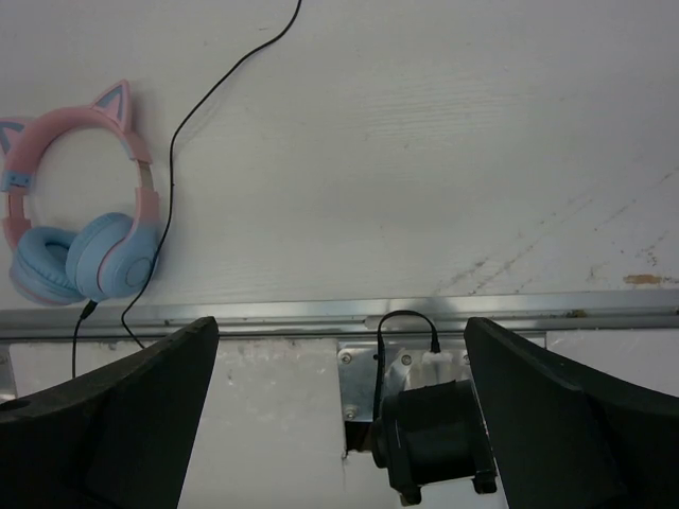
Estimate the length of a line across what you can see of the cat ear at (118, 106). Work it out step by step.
Real span ≈ 3.4 cm
Edge pixels: (109, 118), (130, 91)
Apparent span = √((130 − 109)² + (118 − 91)²) = 34 px
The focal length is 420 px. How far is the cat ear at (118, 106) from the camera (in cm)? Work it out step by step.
Distance from the camera = focal length × real span ÷ apparent span = 420 × 3.4 ÷ 34 = 42.0 cm
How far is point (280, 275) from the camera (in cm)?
43.6
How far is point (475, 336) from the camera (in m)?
0.137
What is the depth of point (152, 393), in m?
0.099
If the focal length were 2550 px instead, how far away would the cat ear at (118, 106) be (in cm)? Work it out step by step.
Distance from the camera = focal length × real span ÷ apparent span = 2550 × 3.4 ÷ 34 = 255.0 cm
